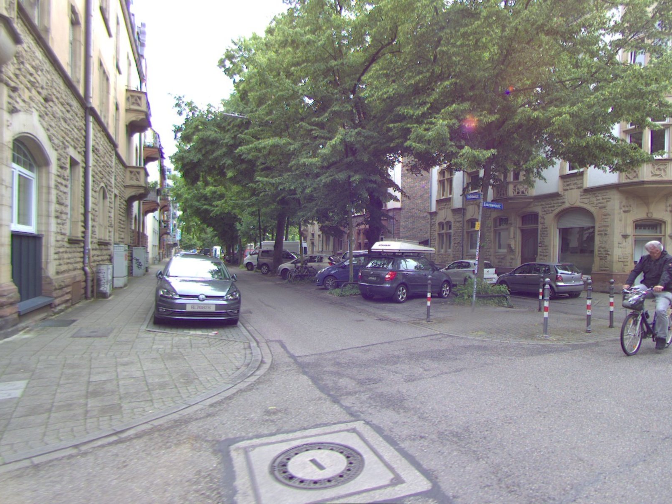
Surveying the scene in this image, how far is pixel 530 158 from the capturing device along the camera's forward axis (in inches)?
399

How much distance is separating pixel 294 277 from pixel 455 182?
43.8 feet

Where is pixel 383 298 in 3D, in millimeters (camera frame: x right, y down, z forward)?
(1549, 1454, 13382)

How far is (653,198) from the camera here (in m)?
16.9

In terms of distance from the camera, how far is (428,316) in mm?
9468

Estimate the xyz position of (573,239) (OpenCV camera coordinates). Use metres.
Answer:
(13.05, -0.68, 22.05)

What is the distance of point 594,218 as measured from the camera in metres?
18.0

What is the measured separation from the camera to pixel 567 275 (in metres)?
16.0

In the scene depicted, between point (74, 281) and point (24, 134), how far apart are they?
4677mm

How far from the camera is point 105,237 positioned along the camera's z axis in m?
15.3

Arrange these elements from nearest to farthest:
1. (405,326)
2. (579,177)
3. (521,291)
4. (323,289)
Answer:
(405,326) → (323,289) → (521,291) → (579,177)

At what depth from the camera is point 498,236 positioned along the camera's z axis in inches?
958

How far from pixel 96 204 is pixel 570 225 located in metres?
22.3

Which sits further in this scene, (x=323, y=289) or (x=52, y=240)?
(x=323, y=289)

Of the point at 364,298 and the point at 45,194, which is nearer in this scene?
the point at 45,194

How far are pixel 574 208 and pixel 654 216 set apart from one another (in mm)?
3266

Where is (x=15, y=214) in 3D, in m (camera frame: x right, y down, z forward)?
(-6.80, -0.77, 9.19)

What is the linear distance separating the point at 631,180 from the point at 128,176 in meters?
24.5

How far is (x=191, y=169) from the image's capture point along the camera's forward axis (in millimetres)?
26502

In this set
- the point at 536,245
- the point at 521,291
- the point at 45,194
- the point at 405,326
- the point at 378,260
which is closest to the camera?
the point at 405,326

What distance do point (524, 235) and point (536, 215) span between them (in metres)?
1.85

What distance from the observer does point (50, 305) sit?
9398 mm

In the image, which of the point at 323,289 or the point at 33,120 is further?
the point at 323,289
